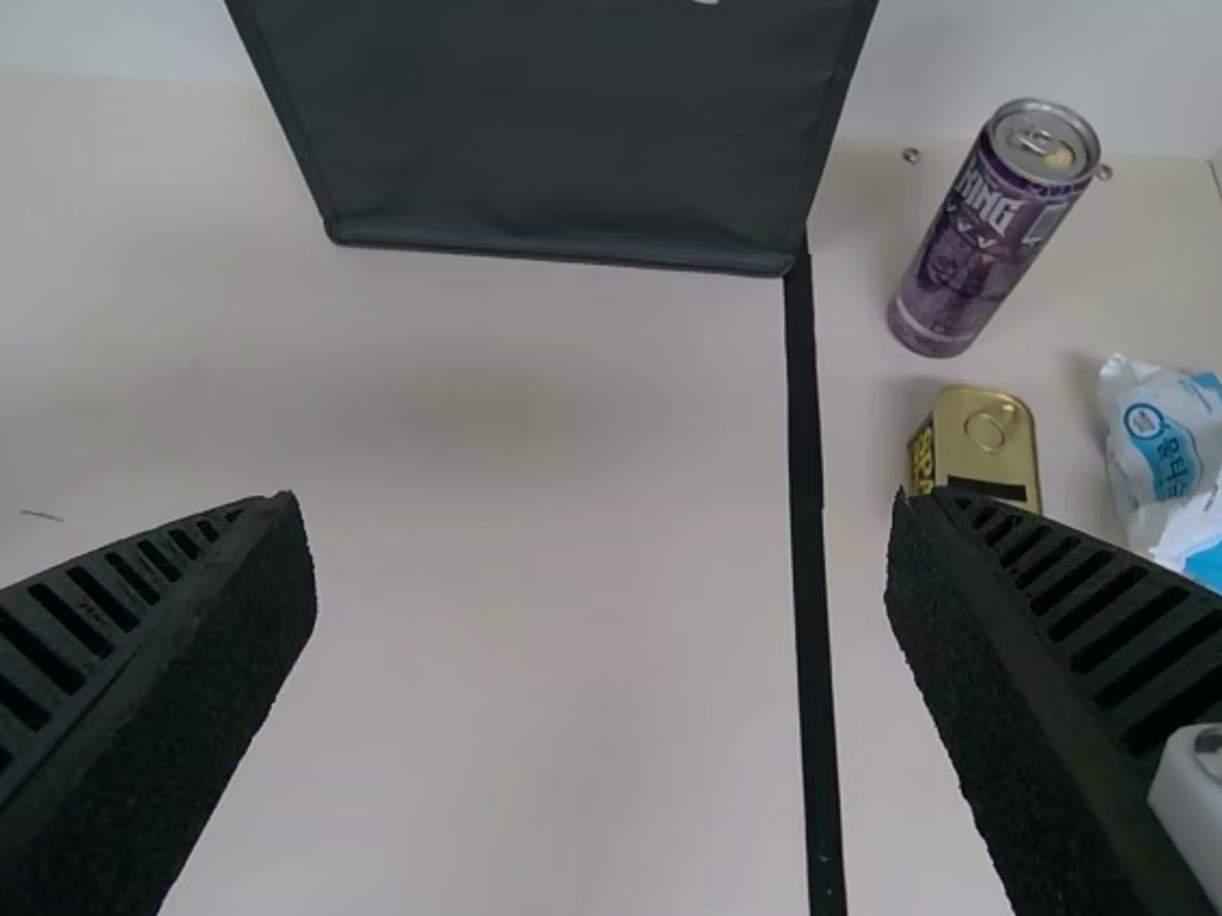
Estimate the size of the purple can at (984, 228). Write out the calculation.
Physical span ≈ 15.4 cm
Edge pixels: (903, 343), (1068, 111)
Apparent span = √((1068 - 903)² + (343 - 111)²) = 285 px
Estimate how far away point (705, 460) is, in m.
0.480
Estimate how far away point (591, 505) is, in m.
0.463
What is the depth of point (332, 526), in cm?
44.8
